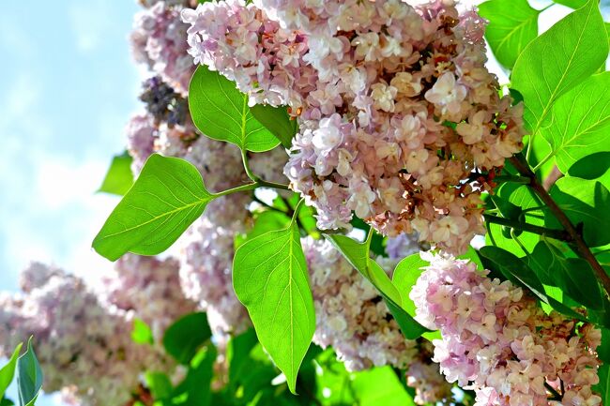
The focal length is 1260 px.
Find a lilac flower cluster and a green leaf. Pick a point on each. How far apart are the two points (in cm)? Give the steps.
Lilac flower cluster: pixel (367, 322), depth ≈ 72.5 cm
Green leaf: pixel (278, 296), depth ≈ 57.1 cm
Difference across the image ≈ 5.5 cm
Depth difference = 72.5 - 57.1 = 15.4 cm
Total distance = √(difference across the image² + depth difference²) = √(5.5² + 15.4²) = 16.4 cm
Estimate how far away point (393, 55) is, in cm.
49.1
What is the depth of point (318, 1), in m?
0.490
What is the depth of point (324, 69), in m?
0.495
